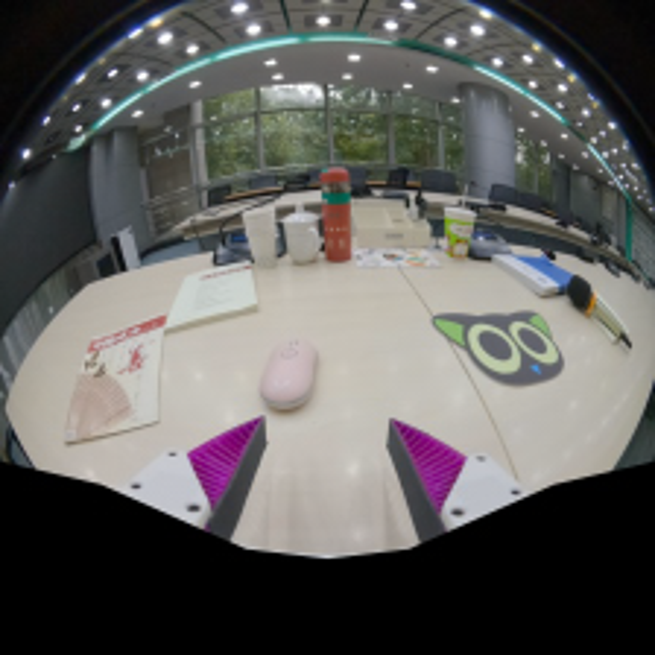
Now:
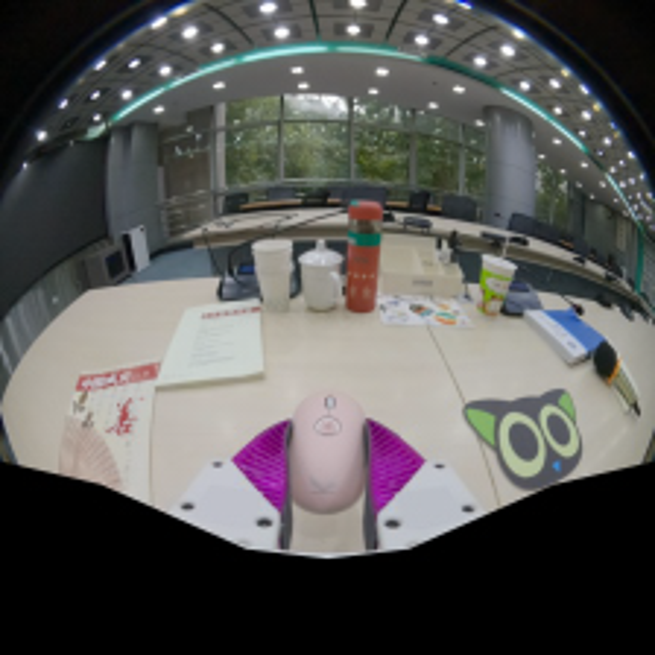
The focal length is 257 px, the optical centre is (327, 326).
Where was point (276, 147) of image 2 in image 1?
[255, 138]
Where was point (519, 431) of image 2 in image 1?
[489, 337]
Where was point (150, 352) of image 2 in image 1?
[155, 310]
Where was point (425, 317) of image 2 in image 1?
[396, 261]
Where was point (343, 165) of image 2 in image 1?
[323, 150]
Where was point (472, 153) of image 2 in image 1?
[451, 130]
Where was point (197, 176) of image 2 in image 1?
[178, 175]
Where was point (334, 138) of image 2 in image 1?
[312, 125]
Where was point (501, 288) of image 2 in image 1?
[464, 232]
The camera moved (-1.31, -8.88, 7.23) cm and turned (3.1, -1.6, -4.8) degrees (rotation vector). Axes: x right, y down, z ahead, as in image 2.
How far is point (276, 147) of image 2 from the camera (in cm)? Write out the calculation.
Same point in image 1: (255, 138)
Lens distortion: too large to triangulate
Depth by eye ~ 399.3 cm
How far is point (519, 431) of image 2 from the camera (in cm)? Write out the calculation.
Same point in image 1: (489, 337)
Lens distortion: too large to triangulate
Depth by eye ~ 25.3 cm
